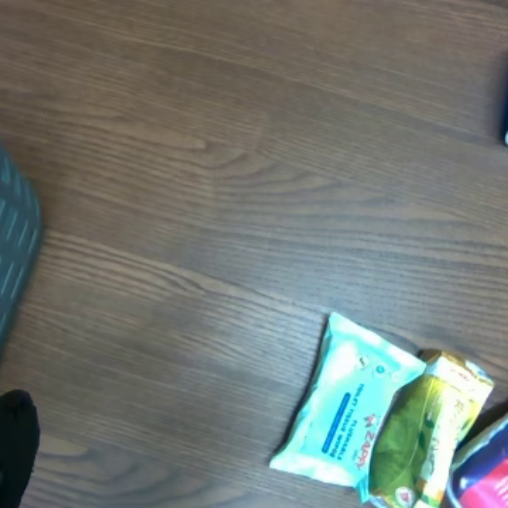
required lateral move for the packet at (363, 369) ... right
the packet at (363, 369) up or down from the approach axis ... down
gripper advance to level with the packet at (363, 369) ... 22 cm
